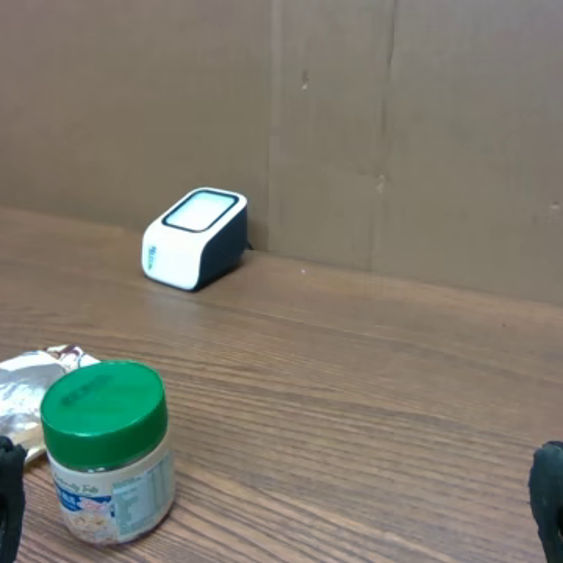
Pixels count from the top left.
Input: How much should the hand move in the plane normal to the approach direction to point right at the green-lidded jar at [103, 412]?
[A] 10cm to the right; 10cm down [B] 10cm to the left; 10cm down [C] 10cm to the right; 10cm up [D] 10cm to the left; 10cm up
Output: [B]
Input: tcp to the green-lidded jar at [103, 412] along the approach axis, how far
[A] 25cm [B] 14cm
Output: [B]
